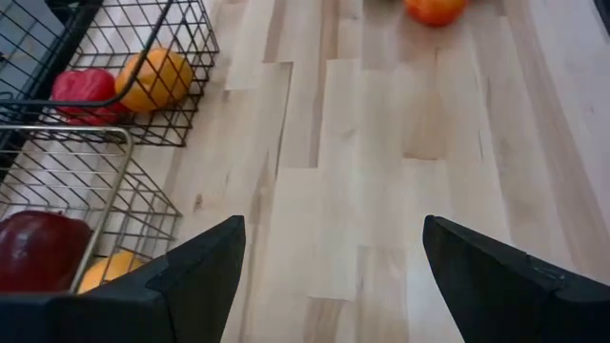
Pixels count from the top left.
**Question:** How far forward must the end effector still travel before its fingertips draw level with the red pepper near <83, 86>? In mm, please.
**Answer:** 264 mm

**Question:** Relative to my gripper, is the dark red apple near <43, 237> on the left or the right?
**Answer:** Left

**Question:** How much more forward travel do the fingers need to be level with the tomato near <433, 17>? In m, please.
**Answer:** 0.315 m

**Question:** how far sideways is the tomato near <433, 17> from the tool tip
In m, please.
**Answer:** Right 0.140 m

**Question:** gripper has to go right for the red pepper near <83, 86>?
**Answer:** No

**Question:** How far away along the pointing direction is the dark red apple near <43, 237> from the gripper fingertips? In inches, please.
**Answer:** 5.5 in

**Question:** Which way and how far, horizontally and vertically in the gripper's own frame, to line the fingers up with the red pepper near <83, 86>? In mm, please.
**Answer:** Left 267 mm / up 31 mm

